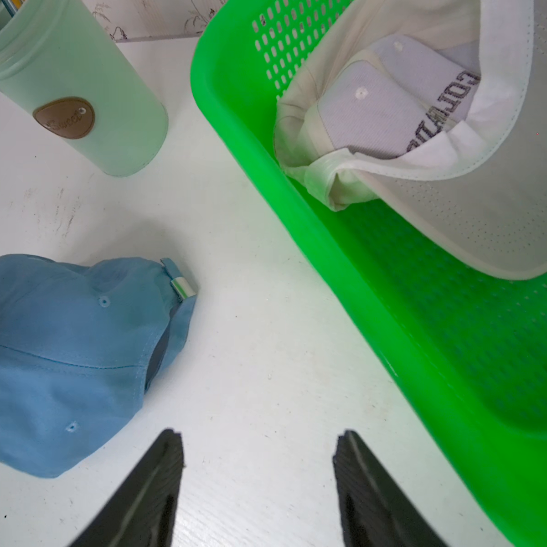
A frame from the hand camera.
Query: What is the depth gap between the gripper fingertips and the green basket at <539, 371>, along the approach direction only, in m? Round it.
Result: 0.08 metres
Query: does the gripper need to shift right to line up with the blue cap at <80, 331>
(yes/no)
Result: no
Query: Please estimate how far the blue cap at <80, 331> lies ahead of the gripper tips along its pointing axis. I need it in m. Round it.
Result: 0.10 metres
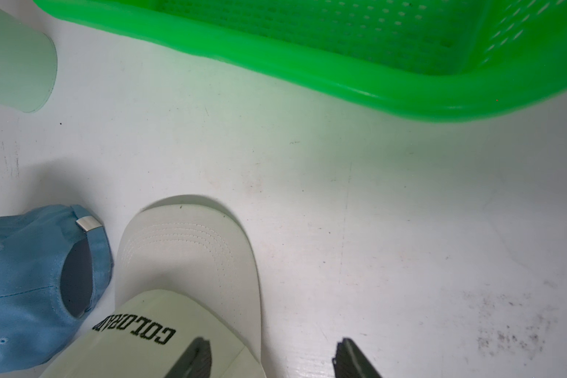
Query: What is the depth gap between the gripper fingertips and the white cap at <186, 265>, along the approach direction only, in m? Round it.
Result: 0.14 metres
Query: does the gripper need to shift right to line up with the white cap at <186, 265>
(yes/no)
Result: no
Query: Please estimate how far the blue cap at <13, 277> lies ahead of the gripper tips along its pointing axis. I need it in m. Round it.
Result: 0.11 metres
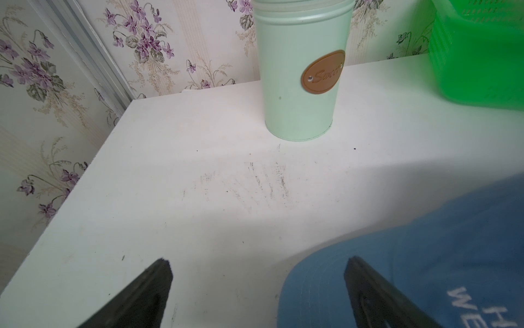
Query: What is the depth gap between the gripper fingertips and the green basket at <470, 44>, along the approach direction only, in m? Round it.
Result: 0.19 metres
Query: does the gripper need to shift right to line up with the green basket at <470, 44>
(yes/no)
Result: yes
